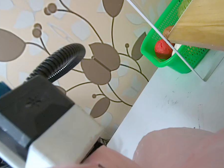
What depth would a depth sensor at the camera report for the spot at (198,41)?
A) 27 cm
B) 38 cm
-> A
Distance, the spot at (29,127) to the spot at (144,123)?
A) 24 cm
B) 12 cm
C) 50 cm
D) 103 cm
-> C
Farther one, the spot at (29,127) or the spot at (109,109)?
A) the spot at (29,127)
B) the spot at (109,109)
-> B
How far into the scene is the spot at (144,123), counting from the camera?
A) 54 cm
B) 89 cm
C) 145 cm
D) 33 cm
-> A
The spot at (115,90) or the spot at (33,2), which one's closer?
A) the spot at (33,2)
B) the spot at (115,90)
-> A
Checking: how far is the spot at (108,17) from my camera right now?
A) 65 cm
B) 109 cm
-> A
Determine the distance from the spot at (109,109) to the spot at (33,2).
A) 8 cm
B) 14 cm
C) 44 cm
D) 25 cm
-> C
